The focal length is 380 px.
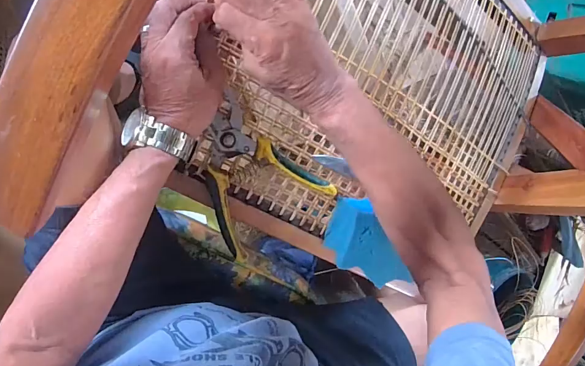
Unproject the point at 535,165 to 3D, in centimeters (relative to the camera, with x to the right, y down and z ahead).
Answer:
(79.6, -3.9, 102.5)

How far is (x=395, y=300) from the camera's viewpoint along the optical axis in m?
0.577

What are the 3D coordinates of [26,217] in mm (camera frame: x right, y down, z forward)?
(-98, 15, 116)

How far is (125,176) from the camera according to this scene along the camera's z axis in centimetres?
30.5

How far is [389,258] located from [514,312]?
836 millimetres

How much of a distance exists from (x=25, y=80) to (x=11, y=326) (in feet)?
0.785

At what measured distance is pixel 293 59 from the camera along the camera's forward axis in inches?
12.13

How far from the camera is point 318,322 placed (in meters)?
0.534

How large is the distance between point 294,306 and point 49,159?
49.7cm

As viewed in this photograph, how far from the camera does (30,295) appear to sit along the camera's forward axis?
0.243 metres

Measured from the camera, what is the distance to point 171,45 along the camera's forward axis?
11.60 inches

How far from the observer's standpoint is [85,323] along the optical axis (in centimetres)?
27.2

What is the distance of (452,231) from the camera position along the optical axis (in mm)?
337

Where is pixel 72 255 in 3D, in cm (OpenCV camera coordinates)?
(-17.8, 6.3, 27.0)

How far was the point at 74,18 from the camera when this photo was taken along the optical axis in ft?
0.335
